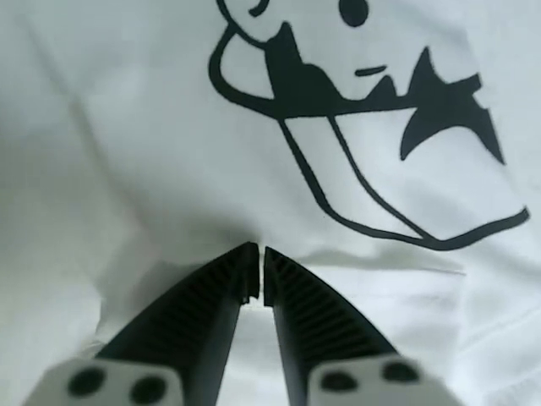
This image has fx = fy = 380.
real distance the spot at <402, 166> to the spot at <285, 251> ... 5.5 cm
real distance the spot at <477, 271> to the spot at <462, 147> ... 5.3 cm
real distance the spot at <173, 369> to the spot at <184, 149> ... 7.2 cm
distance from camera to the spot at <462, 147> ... 14.8 cm
